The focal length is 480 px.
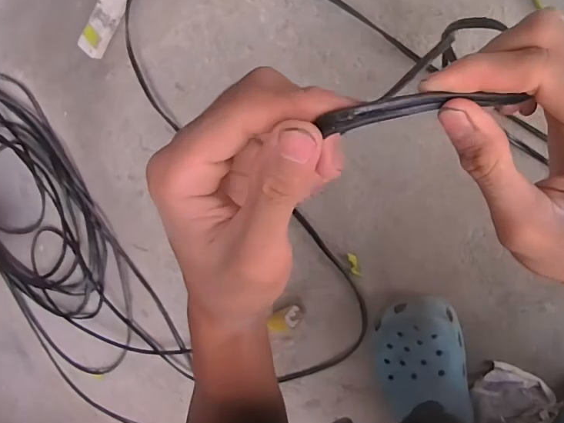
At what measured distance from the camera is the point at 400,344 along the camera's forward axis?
53.2cm

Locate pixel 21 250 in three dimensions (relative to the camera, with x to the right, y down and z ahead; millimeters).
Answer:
(-464, 78, 748)

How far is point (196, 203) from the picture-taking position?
0.190 m

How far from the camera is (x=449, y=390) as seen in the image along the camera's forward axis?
513 mm

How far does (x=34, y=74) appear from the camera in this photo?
662 mm

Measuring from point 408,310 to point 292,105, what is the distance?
0.403 m

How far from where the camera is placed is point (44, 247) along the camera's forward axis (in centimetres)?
72.4

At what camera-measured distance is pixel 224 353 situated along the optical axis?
258mm

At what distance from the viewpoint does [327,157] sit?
187mm

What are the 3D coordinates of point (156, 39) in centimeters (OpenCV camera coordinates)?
(-16.5, -21.1, 56.0)

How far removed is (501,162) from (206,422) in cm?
28.3

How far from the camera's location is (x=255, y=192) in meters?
0.178

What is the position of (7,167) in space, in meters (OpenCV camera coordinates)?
(-0.472, -0.059, 0.710)

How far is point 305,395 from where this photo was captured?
65.2 cm
